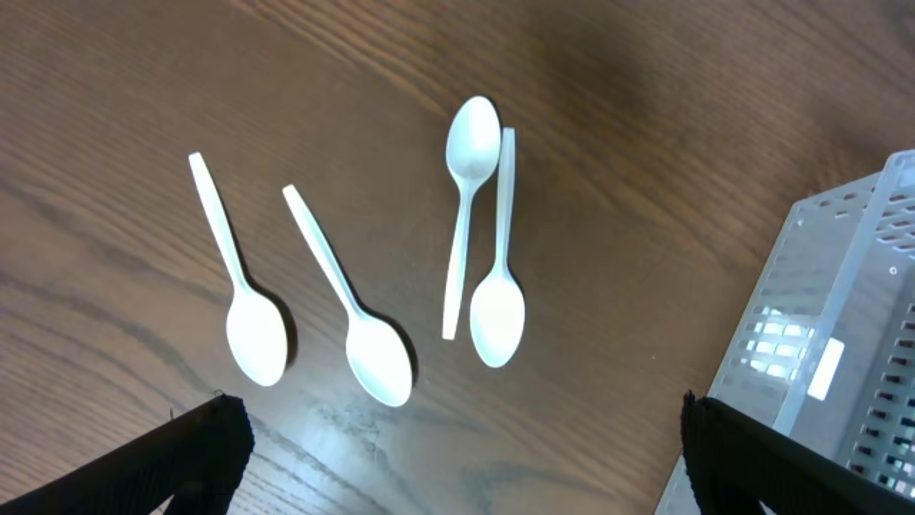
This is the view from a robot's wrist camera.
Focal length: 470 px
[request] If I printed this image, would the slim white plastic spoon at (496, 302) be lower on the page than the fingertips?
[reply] No.
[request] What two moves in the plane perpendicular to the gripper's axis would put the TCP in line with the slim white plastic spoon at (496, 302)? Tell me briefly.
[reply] You'd move 25 mm to the right and 95 mm down.
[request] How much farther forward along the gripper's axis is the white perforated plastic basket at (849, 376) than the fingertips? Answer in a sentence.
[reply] The axial distance from the jaws to the white perforated plastic basket at (849, 376) is 194 mm.
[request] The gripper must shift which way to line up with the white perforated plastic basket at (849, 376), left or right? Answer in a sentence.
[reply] With respect to the fingers, the white perforated plastic basket at (849, 376) is located on the right.
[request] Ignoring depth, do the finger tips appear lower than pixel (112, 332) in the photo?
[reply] Yes.
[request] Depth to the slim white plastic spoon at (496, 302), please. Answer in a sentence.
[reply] From where the picture was taken, the slim white plastic spoon at (496, 302) is about 318 mm away.
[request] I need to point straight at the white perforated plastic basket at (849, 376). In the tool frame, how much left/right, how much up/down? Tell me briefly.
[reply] Move 285 mm to the right and 154 mm down.
